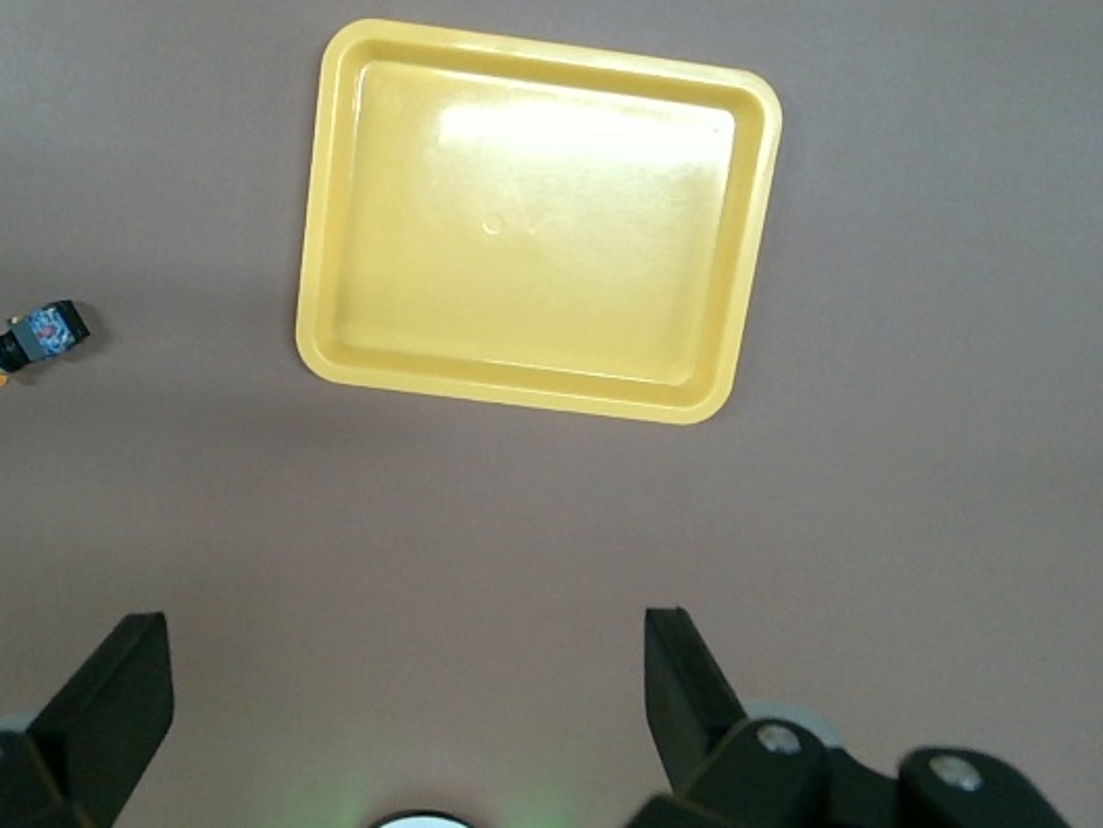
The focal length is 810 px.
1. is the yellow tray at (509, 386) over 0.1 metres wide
yep
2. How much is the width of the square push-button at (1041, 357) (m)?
not in the image
